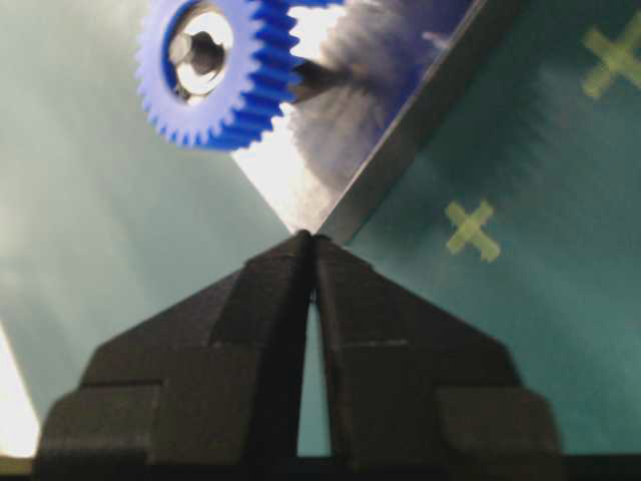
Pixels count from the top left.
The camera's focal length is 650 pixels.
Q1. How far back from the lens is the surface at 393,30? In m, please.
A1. 0.225 m

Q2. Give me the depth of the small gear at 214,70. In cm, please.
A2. 21.4 cm

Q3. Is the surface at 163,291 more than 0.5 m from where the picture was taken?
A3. No

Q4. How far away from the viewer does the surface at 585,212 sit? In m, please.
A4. 0.207 m

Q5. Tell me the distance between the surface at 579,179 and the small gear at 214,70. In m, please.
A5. 0.123 m

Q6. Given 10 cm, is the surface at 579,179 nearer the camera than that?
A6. No

